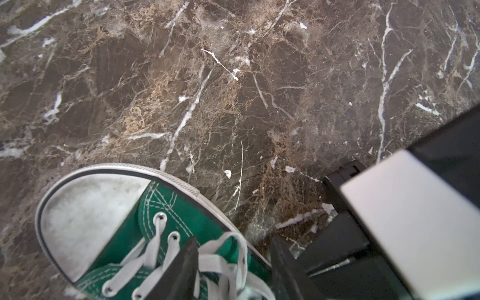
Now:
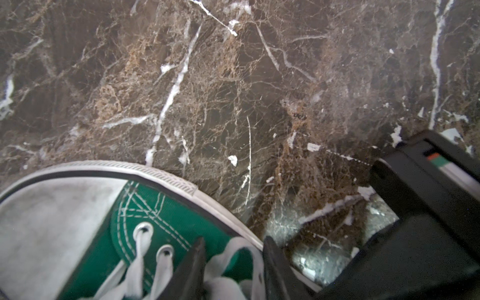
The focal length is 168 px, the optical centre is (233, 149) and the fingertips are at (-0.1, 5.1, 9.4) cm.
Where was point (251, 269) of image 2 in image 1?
[237, 254]
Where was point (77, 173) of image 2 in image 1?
[116, 171]
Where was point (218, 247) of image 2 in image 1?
[214, 237]
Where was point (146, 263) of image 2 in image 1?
[161, 242]
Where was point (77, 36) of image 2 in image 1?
[116, 68]
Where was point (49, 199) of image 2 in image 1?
[96, 188]
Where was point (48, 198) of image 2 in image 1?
[95, 187]
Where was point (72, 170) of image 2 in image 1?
[113, 168]
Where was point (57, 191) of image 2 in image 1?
[102, 183]
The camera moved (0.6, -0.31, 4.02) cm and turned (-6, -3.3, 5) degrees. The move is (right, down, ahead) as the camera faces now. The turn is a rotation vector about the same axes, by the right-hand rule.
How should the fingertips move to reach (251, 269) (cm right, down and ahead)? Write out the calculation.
Same point in image 1: (237, 254)
Lens distortion: small
With the camera's turn undone = (237, 254) rotated by (6, 3.3, -5) degrees = (254, 230)
Shift in y = 230 - 269 = -39 px
Pixels from centre = 230 - 149 = 81 px
Depth = (focal length * move down - pixels from centre * move ahead) / shift = (168 * (-0.31) - 81 * 4.02) / (-39) = (-52.08 - 325.62) / (-39) = -377.7 / (-39) = 9.7 cm
Right of the camera: about 1.1 cm
Down from the camera: about 6.5 cm
From the fingertips = (right, down, depth) - fingertips = (1.1, 6.5, 9.7) - (-0.1, 5.1, 9.4) = (1.2, 1.4, 0.3) cm
Between the fingers? maybe
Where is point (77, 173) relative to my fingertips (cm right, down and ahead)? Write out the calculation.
Same point in image 1: (116, 171)
Lens distortion: small
With the camera's turn undone = (116, 171) rotated by (6, 3.3, -5) degrees = (132, 162)
Shift in x = 132 - 77 = 55 px
Pixels from centre = 132 - 233 = -101 px
Depth = (focal length * move right - pixels from centre * move ahead) / shift = (168 * 0.6 - (-101) * 4.02) / 55 = (100.8 - (-406.02)) / 55 = 506.82 / 55 = 9.2 cm
Right of the camera = (x - centre x) * depth / focal length = (77 - 233) * 9.2 / 168 = -8.5 cm
Down from the camera = (y - centre y) * depth / focal length = (173 - 149) * 9.2 / 168 = 1.3 cm
From the fingertips = (right, down, depth) - fingertips = (-8.5, 1.3, 9.2) - (-0.1, 5.1, 9.4) = (-8.4, -3.8, -0.2) cm
Between the fingers? no
